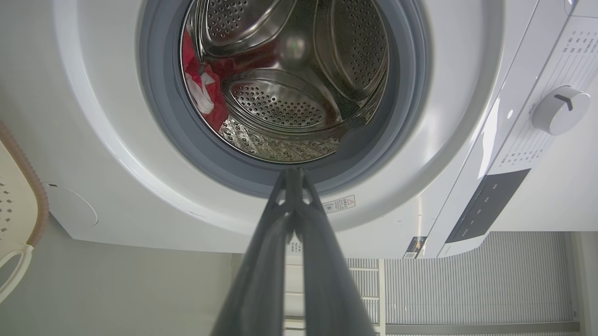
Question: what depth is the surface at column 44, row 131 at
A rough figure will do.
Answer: 31 cm

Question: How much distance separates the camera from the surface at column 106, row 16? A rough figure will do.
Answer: 24 cm

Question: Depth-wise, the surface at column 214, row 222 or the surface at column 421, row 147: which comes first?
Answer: the surface at column 421, row 147

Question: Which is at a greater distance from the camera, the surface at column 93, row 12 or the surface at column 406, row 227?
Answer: the surface at column 406, row 227

